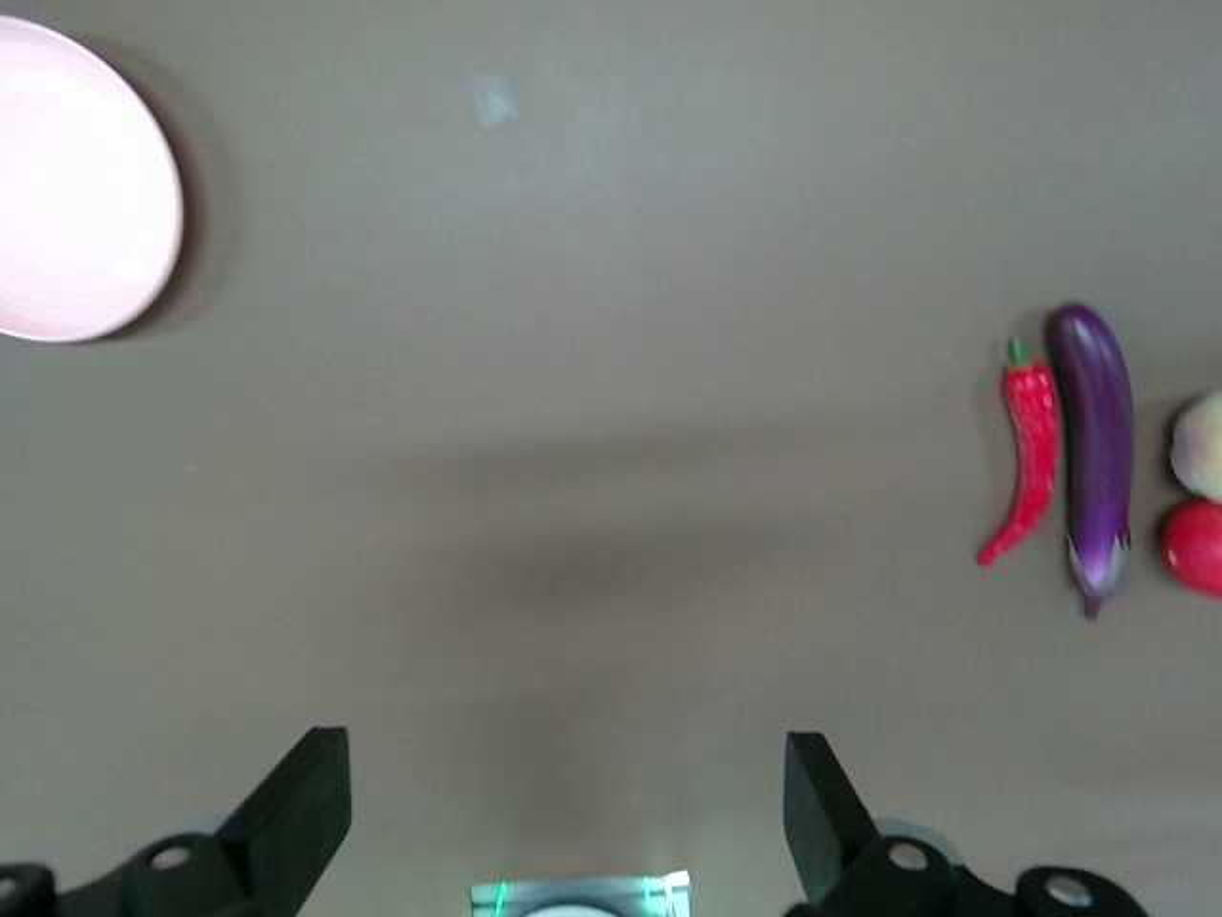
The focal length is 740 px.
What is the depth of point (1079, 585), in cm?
58.7
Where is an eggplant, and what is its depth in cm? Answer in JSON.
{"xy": [1095, 455], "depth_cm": 53.3}
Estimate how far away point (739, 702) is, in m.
0.61
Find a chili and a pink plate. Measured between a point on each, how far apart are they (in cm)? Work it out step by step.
Chili: pixel (1024, 447), depth ≈ 54.7 cm
Pink plate: pixel (79, 180), depth ≈ 49.5 cm
Gap across the image ≈ 69.0 cm
Depth gap = 54.7 − 49.5 = 5.2 cm
Total distance = √(gap across the image² + depth gap²) = √(69.0² + 5.2²) = 69.2 cm
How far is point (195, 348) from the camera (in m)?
0.53
